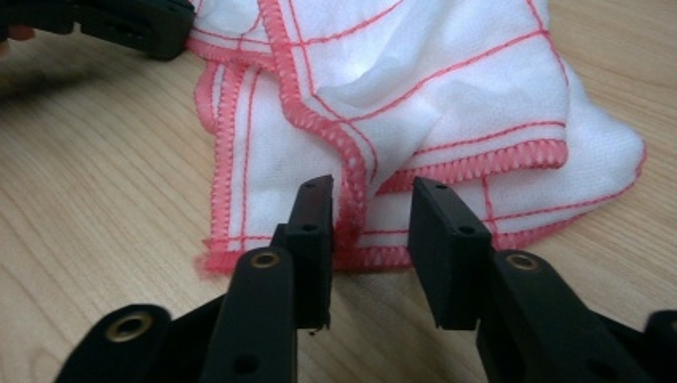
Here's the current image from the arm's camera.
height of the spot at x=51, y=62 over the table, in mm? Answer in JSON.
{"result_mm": 0}
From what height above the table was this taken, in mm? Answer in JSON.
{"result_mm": 109}
